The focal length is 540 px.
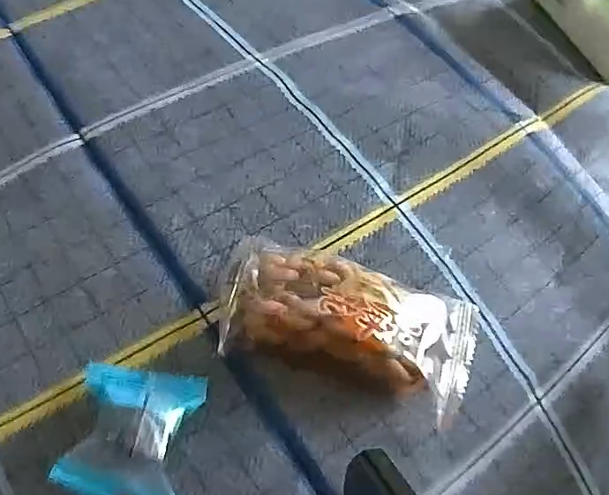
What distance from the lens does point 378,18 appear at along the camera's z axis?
31.6 cm

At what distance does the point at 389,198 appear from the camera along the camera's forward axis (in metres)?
0.25

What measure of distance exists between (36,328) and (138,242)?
0.06 metres

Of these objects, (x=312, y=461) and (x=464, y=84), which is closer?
(x=312, y=461)

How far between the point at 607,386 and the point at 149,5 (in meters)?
0.32

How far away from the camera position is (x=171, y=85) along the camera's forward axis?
0.26 meters

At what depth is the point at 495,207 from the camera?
0.26 m

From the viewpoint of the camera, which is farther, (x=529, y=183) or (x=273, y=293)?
(x=529, y=183)

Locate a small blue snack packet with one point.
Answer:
(134,439)

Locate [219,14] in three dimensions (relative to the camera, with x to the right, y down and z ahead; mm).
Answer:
(-43, -137, 297)

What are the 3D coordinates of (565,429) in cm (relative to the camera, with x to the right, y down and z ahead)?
(12.0, 7.3, 21.2)

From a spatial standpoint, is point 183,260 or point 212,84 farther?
point 212,84

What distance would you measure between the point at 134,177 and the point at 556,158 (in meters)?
0.23

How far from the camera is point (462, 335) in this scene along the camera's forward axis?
0.697ft

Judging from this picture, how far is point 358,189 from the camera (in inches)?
9.77

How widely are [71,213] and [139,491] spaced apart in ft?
0.41

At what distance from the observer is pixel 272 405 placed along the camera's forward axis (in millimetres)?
194

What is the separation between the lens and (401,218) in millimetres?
245
